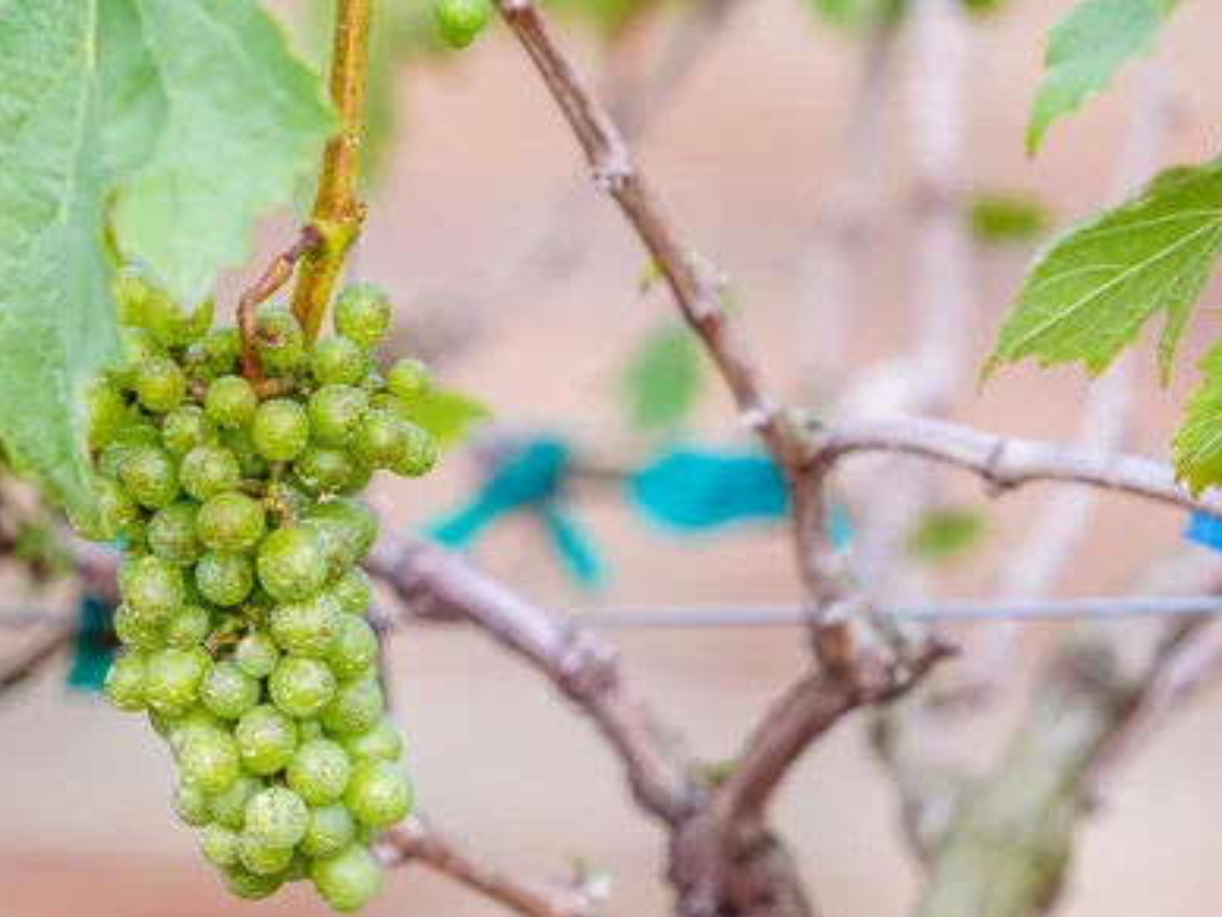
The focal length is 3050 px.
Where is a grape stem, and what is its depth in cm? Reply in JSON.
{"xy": [266, 294], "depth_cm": 60.4}
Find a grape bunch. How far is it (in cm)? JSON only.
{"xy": [256, 578], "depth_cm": 62.7}
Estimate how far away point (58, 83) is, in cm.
60.4
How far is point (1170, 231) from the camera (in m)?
0.658
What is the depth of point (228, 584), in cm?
62.0
